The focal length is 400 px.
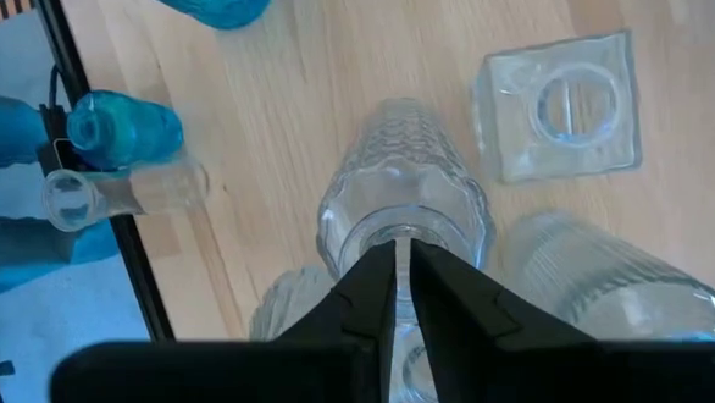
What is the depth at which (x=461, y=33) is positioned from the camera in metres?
0.214

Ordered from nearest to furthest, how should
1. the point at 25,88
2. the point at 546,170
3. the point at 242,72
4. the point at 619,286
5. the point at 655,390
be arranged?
1. the point at 655,390
2. the point at 619,286
3. the point at 546,170
4. the point at 242,72
5. the point at 25,88

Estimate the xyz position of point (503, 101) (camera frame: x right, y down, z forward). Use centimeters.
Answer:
(5.6, -3.8, 15.1)

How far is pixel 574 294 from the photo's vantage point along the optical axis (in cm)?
13.9

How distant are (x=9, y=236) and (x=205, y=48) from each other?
0.672 m

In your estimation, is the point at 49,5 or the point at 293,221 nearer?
the point at 293,221

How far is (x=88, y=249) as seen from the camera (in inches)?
37.65

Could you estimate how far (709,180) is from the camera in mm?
323

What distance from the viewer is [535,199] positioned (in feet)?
0.714

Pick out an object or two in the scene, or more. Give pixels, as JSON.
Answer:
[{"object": "tall clear vase", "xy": [404, 208]}]

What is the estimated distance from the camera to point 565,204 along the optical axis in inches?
8.62

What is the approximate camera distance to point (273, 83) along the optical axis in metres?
0.240

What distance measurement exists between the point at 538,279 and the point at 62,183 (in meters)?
0.325

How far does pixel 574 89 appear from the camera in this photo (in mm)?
141

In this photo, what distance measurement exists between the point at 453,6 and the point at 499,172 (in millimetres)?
108

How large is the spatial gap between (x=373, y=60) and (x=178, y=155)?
0.928 ft

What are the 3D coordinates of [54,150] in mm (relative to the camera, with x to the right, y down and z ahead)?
(-303, -51, 392)

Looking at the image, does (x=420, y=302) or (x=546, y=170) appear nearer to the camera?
(x=420, y=302)
